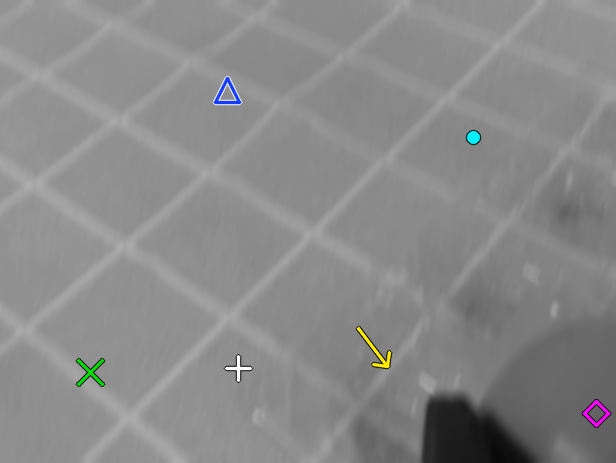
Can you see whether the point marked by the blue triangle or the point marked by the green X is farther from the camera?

I think the point marked by the blue triangle.

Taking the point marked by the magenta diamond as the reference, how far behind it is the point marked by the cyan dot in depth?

Close to 14.1 centimetres.

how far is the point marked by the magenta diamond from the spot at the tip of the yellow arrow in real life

Somewhere around 9.1 centimetres.

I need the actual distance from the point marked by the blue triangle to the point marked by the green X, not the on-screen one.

Close to 12.0 centimetres.

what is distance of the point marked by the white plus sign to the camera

About 19.6 centimetres.

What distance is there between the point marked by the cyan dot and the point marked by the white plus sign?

About 11.7 centimetres.

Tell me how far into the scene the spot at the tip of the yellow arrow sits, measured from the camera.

That's 19.3 centimetres.

